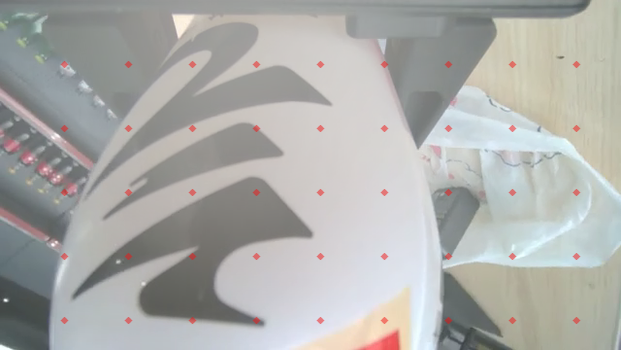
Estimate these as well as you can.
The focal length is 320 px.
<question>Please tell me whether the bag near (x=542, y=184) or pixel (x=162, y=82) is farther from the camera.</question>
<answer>bag near (x=542, y=184)</answer>
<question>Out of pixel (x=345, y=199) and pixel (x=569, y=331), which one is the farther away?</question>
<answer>pixel (x=569, y=331)</answer>
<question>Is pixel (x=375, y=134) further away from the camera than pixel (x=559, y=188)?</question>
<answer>no</answer>
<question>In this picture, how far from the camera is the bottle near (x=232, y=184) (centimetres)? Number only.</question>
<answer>5.2</answer>
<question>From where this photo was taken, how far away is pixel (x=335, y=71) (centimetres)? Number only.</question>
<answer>6.7</answer>
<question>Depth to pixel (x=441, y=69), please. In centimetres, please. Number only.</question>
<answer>7.4</answer>
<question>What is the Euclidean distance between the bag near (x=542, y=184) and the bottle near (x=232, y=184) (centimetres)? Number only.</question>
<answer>38.7</answer>
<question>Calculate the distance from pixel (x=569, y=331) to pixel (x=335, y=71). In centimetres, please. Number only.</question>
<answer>73.4</answer>
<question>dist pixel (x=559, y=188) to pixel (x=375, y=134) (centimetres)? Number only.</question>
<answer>36.1</answer>
